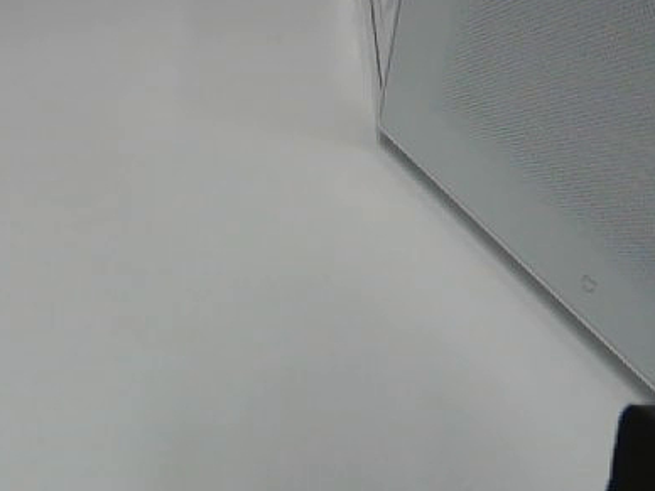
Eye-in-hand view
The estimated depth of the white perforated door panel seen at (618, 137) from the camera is 379mm.
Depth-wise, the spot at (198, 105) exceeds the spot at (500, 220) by 78mm.
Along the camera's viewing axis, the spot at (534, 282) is 471mm out.
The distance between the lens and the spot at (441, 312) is 451mm.
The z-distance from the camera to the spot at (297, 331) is 436mm.
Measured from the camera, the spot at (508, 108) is 438mm away.
